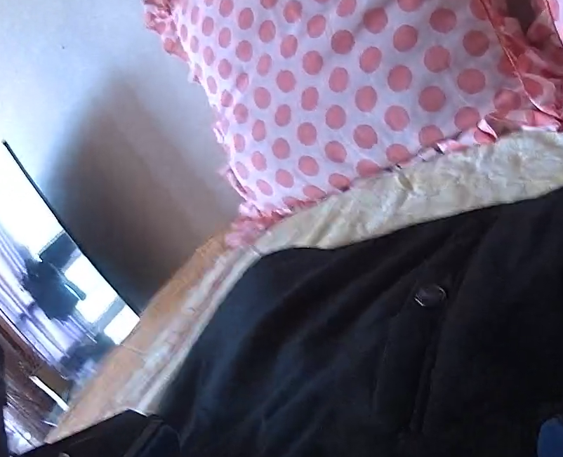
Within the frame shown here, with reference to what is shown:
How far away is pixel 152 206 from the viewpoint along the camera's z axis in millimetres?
1008

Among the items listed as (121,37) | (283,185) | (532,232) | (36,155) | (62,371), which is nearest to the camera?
(532,232)

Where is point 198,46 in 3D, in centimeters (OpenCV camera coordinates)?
(-13.0, -26.8, 59.3)

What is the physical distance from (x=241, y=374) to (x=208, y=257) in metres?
0.465

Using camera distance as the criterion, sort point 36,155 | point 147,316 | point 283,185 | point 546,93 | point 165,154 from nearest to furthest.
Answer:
point 546,93 → point 283,185 → point 147,316 → point 165,154 → point 36,155

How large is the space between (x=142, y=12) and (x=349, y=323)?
721mm

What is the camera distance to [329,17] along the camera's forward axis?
45.1 cm

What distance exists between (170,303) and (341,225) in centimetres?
32.9

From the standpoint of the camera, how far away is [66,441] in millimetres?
148

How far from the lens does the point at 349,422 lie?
6.66 inches

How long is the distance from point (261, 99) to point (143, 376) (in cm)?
36.8

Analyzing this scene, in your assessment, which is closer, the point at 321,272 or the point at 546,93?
the point at 321,272

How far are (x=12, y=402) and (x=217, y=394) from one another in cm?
340.1

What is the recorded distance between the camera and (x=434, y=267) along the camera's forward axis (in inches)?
8.38

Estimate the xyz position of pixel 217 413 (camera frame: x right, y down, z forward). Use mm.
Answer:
(-41, 109, 243)

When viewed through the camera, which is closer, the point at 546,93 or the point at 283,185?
the point at 546,93

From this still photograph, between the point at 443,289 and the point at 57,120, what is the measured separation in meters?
1.092

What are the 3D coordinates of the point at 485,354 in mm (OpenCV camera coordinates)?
(75, 46, 144)

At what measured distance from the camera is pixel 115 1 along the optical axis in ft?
2.339

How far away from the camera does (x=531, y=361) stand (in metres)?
0.130

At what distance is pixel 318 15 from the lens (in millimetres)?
460

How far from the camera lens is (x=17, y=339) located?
2.742 m

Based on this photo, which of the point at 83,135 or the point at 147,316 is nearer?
the point at 147,316
